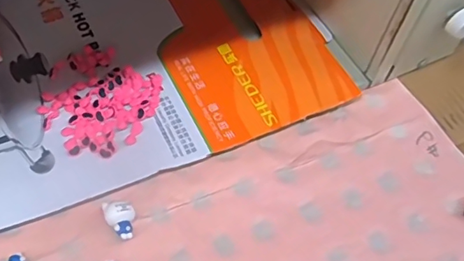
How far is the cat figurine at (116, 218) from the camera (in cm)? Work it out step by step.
Endpoints: (123, 200), (123, 240)
True size: about 3.2 cm
Size in the image = 240 - 200 = 40 px
Focal length: about 510 px
Distance = focal length * true size / size in the image = 510 * 3.2 / 40 = 40.8 cm
